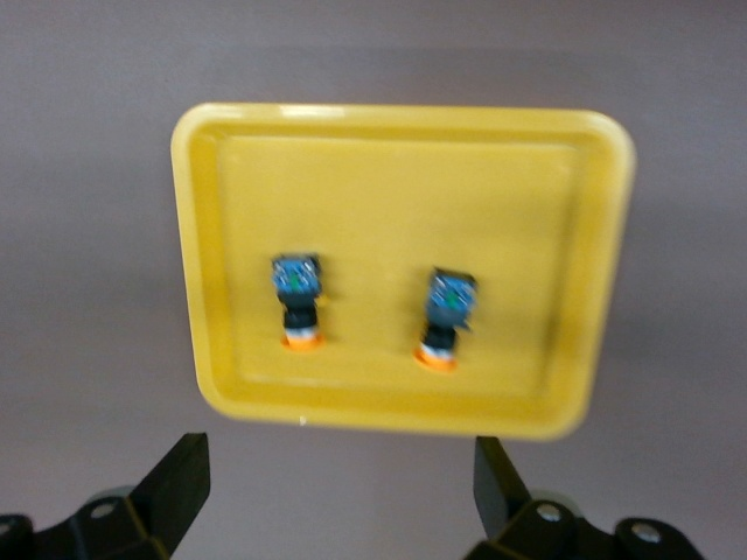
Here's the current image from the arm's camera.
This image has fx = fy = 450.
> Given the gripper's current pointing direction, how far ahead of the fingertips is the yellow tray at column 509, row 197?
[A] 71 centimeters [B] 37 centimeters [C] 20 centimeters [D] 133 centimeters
C
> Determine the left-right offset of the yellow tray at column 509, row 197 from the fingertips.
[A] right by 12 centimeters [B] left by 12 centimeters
A
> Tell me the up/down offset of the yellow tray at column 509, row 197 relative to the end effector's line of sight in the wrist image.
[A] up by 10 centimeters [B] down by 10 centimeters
A
